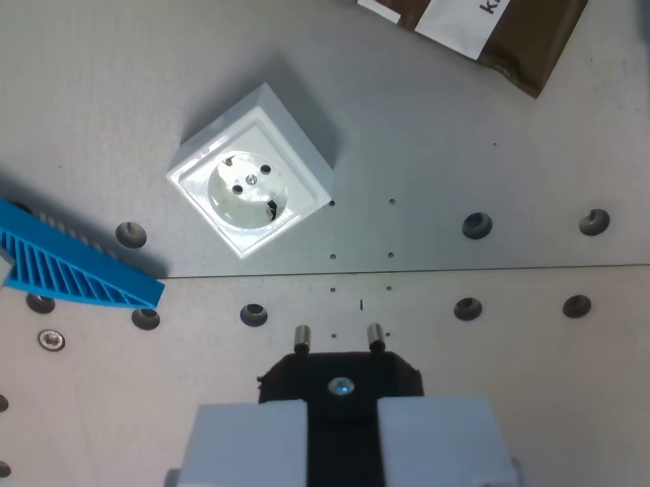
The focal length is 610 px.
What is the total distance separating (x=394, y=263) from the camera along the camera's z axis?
38.8cm

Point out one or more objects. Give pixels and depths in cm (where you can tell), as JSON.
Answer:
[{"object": "cardboard box", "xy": [528, 42], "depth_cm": 30.7}, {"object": "white socket", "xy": [251, 191], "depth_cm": 32.9}, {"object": "bench", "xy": [489, 133], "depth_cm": 35.1}, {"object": "black plug", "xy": [342, 380]}]

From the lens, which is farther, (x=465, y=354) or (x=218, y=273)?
(x=465, y=354)

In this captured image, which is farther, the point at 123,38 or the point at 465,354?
the point at 465,354

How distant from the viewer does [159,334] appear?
0.409 m

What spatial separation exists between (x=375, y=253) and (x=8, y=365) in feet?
0.840

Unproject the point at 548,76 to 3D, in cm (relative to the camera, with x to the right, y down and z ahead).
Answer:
(10.5, -8.7, 31.5)

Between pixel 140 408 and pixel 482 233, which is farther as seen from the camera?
pixel 140 408

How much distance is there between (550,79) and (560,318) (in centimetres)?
15.7

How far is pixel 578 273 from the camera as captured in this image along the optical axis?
1.302 ft

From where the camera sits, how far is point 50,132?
34.4 cm

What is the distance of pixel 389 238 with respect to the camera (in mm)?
380

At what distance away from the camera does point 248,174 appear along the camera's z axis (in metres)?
0.323

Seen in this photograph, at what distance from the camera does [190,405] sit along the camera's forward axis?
0.438 meters

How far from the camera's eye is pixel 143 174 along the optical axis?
1.169 feet

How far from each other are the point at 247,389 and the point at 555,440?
0.748ft

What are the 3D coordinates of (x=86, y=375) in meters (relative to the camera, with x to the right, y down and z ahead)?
(-0.167, 0.083, 0.424)

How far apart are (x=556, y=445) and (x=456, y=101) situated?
0.275m
